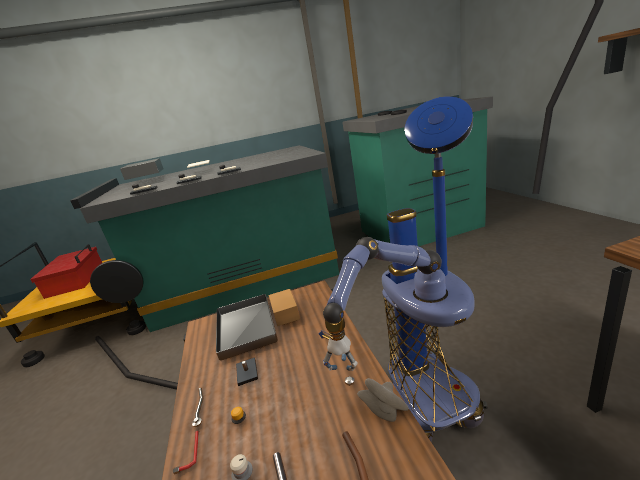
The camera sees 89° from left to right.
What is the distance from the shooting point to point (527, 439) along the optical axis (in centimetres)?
175.7

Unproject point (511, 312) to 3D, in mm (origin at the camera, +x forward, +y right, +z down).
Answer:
(2685, 1577, 597)

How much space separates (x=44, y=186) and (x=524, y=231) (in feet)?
20.455

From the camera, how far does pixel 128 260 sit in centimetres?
308.0

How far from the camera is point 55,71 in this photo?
4086 mm

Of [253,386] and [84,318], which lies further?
[84,318]

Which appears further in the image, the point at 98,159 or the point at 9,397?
the point at 98,159

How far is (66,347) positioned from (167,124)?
9.996ft

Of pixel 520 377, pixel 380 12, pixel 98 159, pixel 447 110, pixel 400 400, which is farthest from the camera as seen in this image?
pixel 380 12

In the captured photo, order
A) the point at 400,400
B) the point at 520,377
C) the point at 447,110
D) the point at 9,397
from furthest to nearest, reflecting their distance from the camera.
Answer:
the point at 9,397 > the point at 520,377 > the point at 447,110 > the point at 400,400

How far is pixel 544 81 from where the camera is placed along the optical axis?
165.53 inches

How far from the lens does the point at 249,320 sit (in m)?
1.865

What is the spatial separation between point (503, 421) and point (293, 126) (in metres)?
4.518

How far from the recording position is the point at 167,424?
226.9 centimetres

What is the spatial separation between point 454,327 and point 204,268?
239.4 cm

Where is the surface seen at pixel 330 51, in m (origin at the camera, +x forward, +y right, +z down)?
(4.883, 0.157, -2.822)

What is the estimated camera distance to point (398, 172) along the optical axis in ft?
12.019

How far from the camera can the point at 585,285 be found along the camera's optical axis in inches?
111.42

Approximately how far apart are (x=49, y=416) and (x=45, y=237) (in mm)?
3058

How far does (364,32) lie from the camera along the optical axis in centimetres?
492.6

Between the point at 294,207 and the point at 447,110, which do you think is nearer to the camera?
the point at 447,110

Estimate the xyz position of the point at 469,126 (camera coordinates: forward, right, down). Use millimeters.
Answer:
(1342, 615, -467)

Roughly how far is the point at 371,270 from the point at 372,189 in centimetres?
102.7
